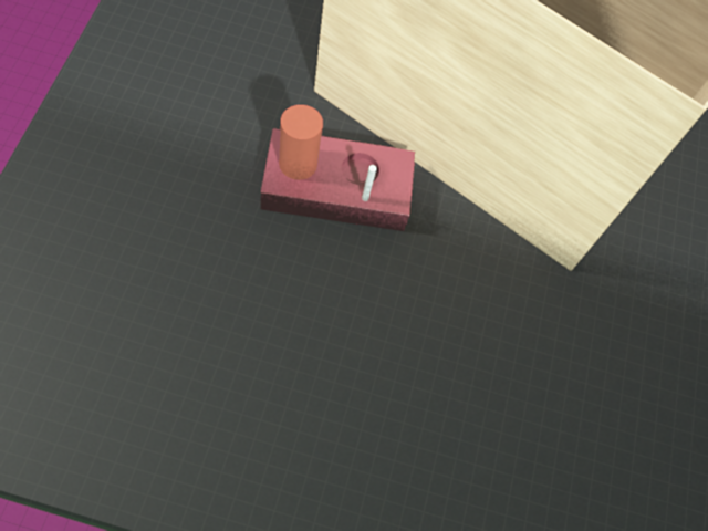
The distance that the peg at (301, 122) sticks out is 5 cm.
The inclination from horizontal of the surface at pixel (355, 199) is 1°.
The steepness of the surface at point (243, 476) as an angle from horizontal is 0°.
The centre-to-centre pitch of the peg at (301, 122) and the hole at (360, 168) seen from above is 4 cm.
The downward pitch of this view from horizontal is 63°.
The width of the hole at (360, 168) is 3 cm.
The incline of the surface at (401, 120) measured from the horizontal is 90°.
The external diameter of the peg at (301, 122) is 3 cm.
